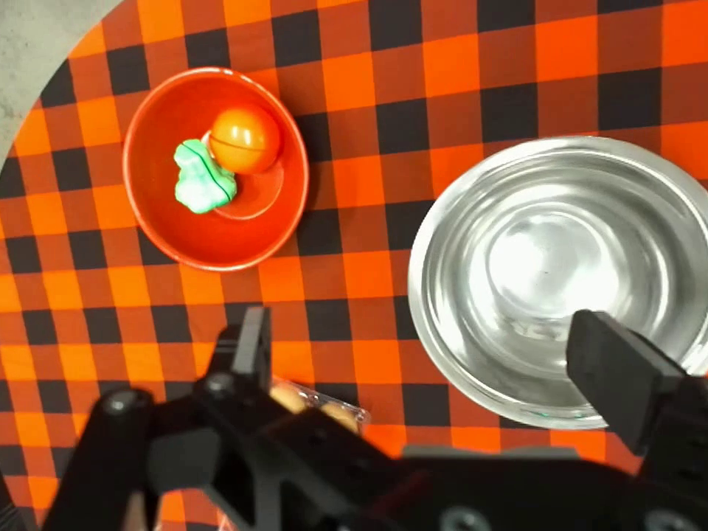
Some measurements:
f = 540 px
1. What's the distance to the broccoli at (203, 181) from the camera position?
about 44.5 cm
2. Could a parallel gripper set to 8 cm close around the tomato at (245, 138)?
yep
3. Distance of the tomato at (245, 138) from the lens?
about 43.1 cm
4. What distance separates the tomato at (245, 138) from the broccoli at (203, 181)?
about 5.0 cm
